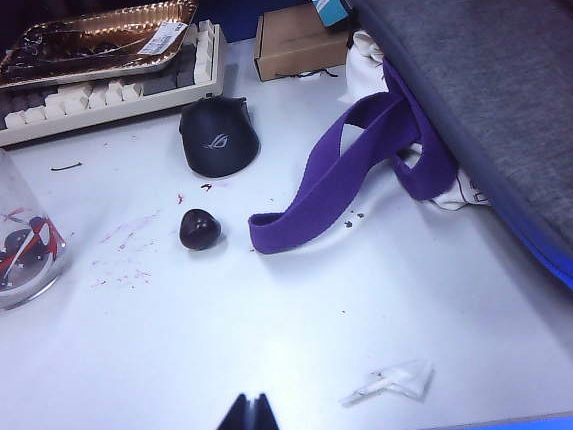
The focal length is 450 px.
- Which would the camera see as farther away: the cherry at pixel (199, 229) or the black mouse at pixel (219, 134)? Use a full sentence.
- Of the two, the cherry at pixel (199, 229) and the black mouse at pixel (219, 134), the farther is the black mouse.
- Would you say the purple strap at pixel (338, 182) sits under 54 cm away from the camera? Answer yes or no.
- yes
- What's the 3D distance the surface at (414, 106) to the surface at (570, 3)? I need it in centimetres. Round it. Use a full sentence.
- In the real scene, the surface at (414, 106) and the surface at (570, 3) are separated by 12 cm, point to point.
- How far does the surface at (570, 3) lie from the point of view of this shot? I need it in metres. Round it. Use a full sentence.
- Along the camera's viewing axis, the surface at (570, 3) is 0.30 m out.
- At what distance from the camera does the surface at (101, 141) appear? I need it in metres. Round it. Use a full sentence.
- The estimated depth of the surface at (101, 141) from the camera is 0.51 m.
